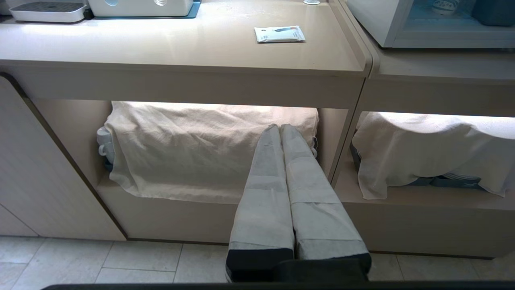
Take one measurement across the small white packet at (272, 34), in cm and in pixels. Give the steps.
True span ≈ 12.1 cm
Opposite edges: (256, 35), (302, 33)
Span in the image = √((302 − 256)² + (35 − 33)²) = 46 px
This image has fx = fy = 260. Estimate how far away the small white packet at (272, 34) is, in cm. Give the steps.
Distance = focal length × true span / span in the image = 260 × 12.1 / 46 = 68.4 cm
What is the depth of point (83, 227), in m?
1.12
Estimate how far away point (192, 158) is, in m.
0.91
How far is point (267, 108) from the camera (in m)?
0.91
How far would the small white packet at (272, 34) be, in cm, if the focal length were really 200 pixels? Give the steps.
Distance = focal length × true span / span in the image = 200 × 12.1 / 46 = 52.6 cm
